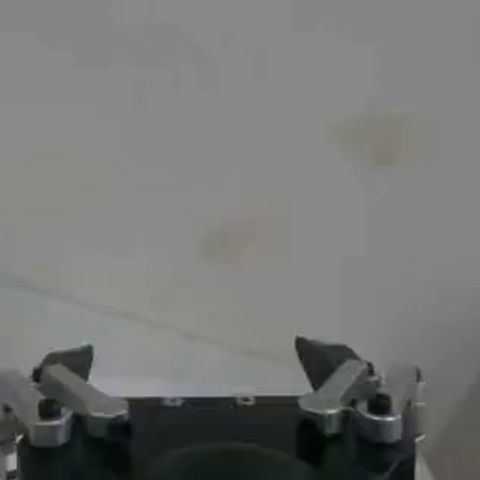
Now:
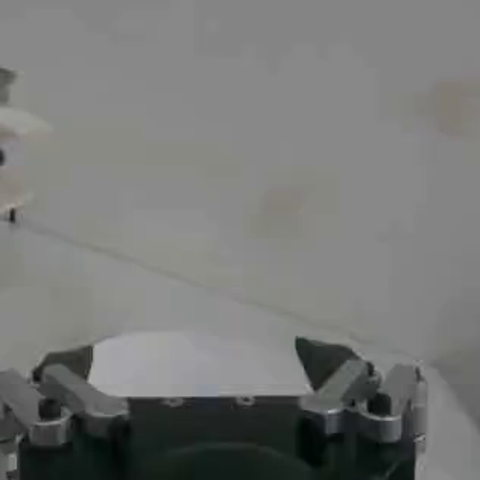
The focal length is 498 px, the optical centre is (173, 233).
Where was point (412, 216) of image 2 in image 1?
[351, 248]
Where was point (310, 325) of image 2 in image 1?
[258, 358]
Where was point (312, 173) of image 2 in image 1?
[253, 209]
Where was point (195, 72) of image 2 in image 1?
[135, 112]
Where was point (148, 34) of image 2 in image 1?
[88, 76]
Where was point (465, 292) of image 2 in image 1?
[407, 320]
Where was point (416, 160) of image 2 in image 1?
[352, 193]
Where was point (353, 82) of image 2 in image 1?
[288, 120]
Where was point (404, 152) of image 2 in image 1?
[340, 186]
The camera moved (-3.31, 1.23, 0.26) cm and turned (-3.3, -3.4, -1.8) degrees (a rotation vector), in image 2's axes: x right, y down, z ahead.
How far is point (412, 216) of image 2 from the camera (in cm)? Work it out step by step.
In image 1: (351, 248)
Lens distortion: small
Corrected for the turn = (351, 248) rotated by (3.3, 3.4, 1.8) degrees = (385, 226)
Parallax in x = 385 - 412 = -27 px
Pixels from centre = 385 - 173 = 212 px
Depth = (focal length * move right - pixels from centre * move ahead) / parallax = (498 * (-3.31) - 212 * 0.26) / (-27) = (-1648.38 - 55.12) / (-27) = -1703.5 / (-27) = 63.1 cm
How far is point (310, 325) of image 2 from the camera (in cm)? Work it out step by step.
In image 1: (258, 358)
Lens distortion: small
Corrected for the turn = (258, 358) rotated by (3.3, 3.4, 1.8) degrees = (284, 332)
Parallax in x = 284 - 310 = -26 px
Pixels from centre = 284 - 173 = 111 px
Depth = (focal length * move right - pixels from centre * move ahead) / parallax = (498 * (-3.31) - 111 * 0.26) / (-26) = (-1648.38 - 28.86) / (-26) = -1677.24 / (-26) = 64.5 cm
